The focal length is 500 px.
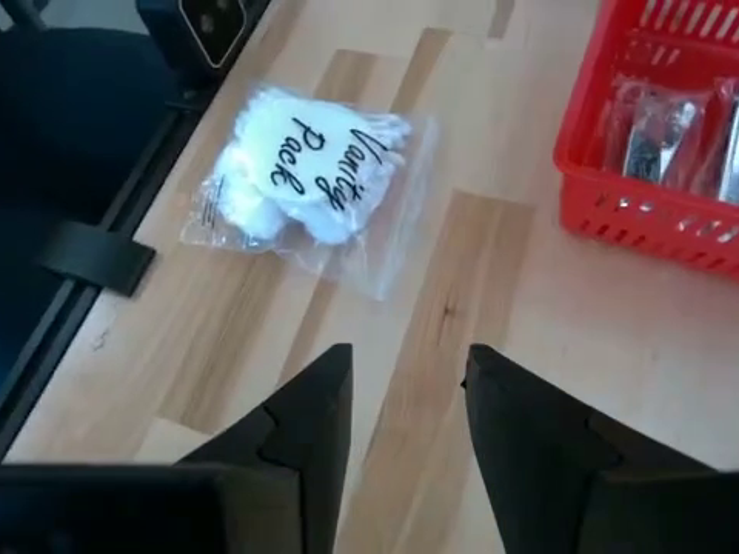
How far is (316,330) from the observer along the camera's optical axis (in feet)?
0.690

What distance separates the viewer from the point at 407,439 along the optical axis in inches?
7.42

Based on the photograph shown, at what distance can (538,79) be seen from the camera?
0.835 feet

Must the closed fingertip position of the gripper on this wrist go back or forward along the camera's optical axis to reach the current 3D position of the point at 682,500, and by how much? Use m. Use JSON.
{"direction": "back", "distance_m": 0.066}

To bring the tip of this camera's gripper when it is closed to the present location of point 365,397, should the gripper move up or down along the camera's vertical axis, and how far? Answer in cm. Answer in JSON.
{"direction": "down", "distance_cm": 2.9}

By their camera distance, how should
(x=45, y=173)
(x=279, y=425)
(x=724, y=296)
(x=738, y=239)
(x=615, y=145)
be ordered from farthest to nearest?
(x=45, y=173)
(x=615, y=145)
(x=724, y=296)
(x=738, y=239)
(x=279, y=425)

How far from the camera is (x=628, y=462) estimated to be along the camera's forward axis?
0.193ft

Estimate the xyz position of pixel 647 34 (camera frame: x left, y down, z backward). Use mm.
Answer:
(-140, -122, -252)

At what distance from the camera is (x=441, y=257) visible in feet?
0.716

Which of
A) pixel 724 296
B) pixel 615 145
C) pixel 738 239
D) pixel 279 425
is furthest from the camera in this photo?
pixel 615 145

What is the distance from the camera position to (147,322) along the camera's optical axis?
0.220 meters

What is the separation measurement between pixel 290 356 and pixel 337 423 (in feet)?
0.422

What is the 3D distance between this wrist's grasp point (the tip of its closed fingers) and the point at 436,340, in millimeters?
96

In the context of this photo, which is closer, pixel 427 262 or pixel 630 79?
pixel 427 262

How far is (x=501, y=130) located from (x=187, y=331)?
17.4 centimetres

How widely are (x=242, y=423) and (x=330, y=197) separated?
15.1 cm

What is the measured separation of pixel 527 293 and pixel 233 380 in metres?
0.126

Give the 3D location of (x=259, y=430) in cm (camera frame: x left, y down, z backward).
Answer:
(1.5, 2.1, -6.7)

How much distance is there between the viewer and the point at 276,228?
219mm

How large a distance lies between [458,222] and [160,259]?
138 mm

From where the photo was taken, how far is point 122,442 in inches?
7.83

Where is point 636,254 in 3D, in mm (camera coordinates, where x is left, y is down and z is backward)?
(-111, -9, -210)

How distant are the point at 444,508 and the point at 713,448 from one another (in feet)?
0.320

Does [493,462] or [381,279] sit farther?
[381,279]

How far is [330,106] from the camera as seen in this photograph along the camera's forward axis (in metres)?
0.231

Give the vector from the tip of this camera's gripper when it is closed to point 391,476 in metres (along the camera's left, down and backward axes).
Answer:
(0.001, 0.054, -0.074)

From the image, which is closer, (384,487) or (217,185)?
(384,487)
